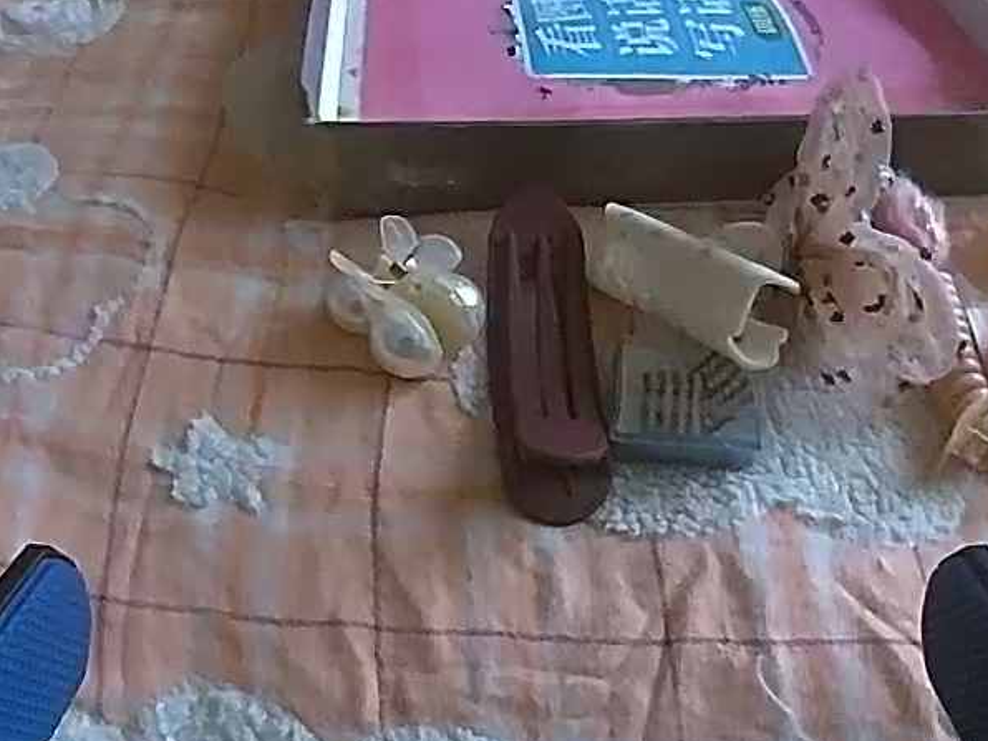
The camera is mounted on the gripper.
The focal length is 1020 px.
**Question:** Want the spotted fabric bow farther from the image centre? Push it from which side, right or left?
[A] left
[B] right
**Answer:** [A] left

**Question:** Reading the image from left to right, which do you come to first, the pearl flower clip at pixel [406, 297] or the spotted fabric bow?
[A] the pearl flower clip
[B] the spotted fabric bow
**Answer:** [A] the pearl flower clip

